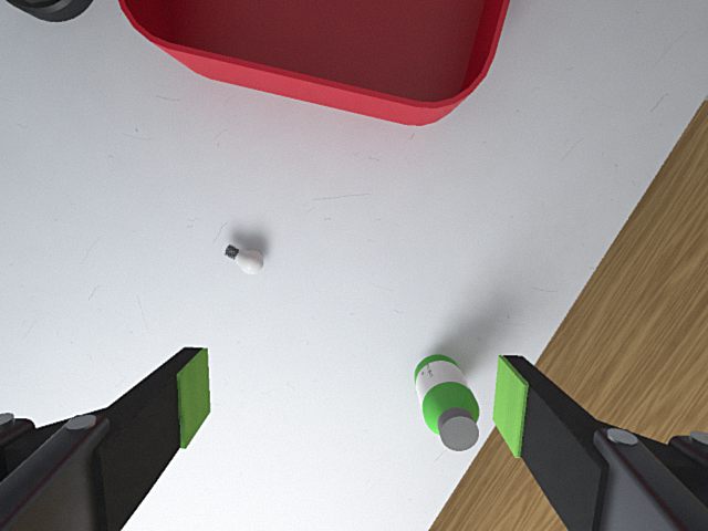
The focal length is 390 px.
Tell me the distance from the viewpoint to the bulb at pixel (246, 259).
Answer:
Approximately 359 mm.
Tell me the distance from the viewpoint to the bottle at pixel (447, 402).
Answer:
Approximately 318 mm.
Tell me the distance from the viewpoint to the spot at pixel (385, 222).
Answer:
Approximately 370 mm.
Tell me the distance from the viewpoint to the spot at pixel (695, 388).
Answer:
Approximately 446 mm.
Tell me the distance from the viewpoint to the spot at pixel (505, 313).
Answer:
Approximately 383 mm.
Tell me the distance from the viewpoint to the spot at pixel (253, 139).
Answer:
Approximately 359 mm.
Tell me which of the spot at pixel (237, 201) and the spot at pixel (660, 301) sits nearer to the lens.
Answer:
The spot at pixel (237, 201), I think.
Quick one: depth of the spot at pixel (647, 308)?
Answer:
Around 561 mm.
